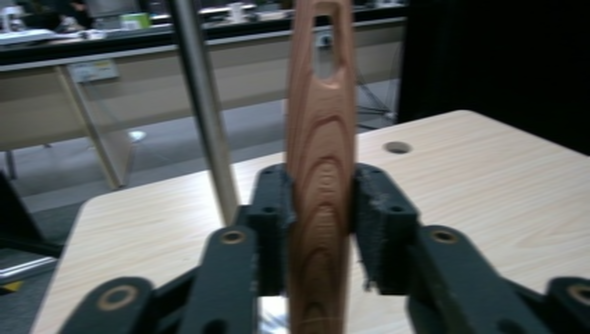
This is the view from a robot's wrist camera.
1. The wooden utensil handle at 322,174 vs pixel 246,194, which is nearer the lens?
The wooden utensil handle at 322,174
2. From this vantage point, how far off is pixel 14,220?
~113.1 cm
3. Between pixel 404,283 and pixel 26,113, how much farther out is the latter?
~125.0 cm
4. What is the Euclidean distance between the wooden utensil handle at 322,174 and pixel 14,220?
~149.9 cm
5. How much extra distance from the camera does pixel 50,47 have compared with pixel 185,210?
~45.3 cm
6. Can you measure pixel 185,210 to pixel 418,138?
~44.2 cm
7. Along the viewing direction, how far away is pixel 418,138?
~58.7 cm
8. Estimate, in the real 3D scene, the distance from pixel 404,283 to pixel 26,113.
~177.1 cm
